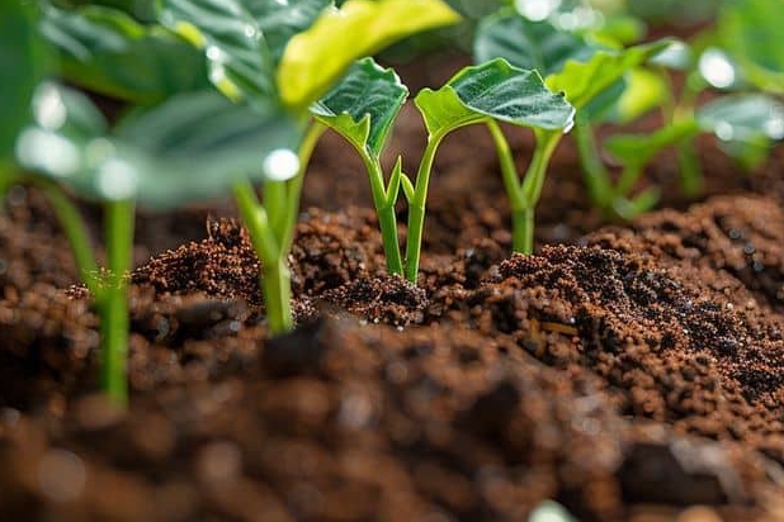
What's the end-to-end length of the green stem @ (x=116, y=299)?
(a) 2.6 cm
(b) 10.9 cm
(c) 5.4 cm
c
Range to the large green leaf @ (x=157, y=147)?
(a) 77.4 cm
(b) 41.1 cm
b
